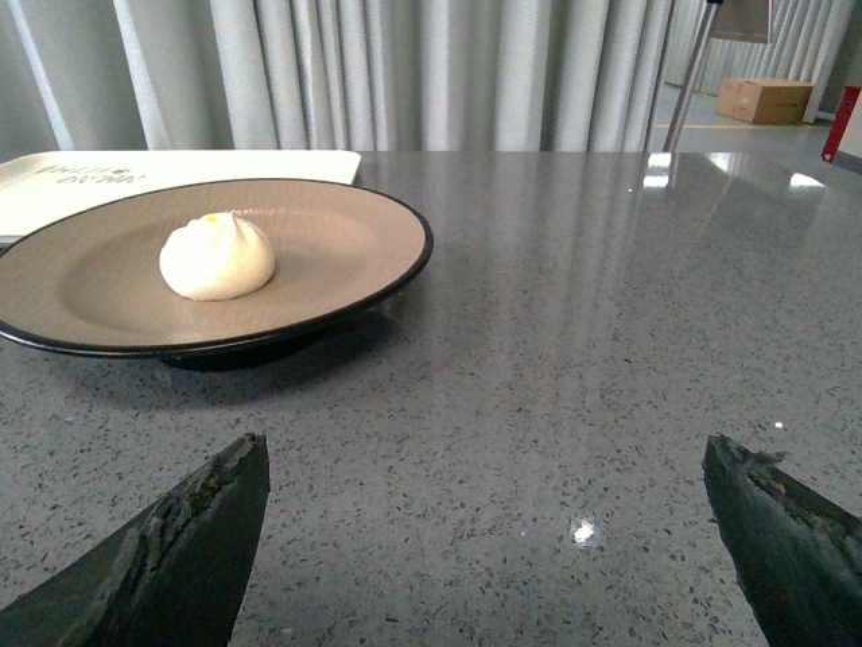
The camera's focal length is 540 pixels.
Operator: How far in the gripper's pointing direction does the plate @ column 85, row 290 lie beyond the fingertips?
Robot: Approx. 176 millimetres.
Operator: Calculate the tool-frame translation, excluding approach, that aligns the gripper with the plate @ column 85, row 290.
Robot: Left 190 millimetres, down 52 millimetres.
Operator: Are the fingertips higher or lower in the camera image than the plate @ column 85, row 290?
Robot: Lower.
